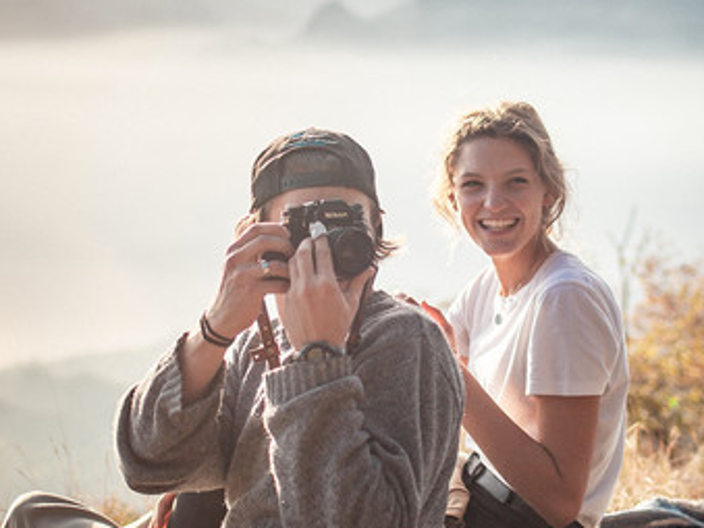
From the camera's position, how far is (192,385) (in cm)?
267

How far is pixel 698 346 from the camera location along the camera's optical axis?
16.0 metres

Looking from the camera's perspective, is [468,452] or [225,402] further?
[468,452]

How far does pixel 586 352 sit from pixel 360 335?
0.84 m

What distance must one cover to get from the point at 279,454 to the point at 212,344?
1.33 ft

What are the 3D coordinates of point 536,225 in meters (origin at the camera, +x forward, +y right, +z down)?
(3.45, 0.52, -0.11)

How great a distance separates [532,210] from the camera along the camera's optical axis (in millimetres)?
3427

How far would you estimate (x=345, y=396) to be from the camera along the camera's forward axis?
2.25m

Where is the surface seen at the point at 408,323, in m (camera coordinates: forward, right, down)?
(2.44, 0.11, 0.12)

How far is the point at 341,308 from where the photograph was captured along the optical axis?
2.32 meters

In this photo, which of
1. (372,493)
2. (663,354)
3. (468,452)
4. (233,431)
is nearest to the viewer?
(372,493)

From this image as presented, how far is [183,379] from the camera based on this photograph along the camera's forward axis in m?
2.66

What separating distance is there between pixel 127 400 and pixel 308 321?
0.64 meters

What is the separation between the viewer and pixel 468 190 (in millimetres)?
3496

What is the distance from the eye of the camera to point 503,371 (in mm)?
3281

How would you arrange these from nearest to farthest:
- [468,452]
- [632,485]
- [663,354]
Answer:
1. [468,452]
2. [632,485]
3. [663,354]

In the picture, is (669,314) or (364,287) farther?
(669,314)

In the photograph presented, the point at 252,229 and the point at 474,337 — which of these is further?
the point at 474,337

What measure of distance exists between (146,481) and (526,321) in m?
1.07

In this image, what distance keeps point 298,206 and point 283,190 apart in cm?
19

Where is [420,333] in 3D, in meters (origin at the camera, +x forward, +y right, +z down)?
(2.44, 0.13, 0.14)

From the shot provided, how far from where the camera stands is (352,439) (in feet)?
7.32

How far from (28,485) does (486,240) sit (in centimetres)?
287
